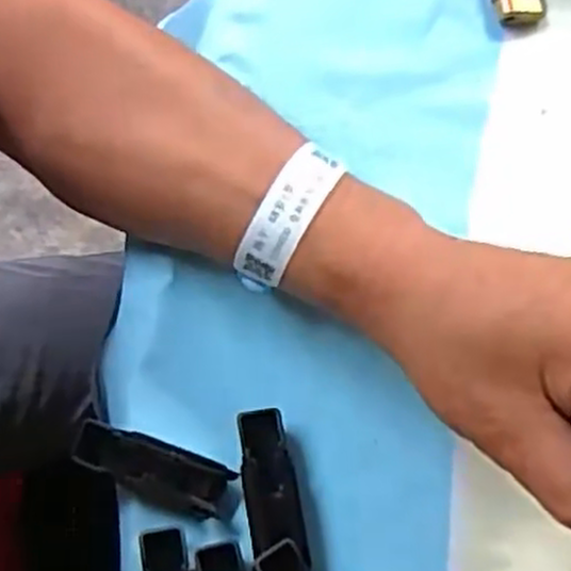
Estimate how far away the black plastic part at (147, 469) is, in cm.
33.4
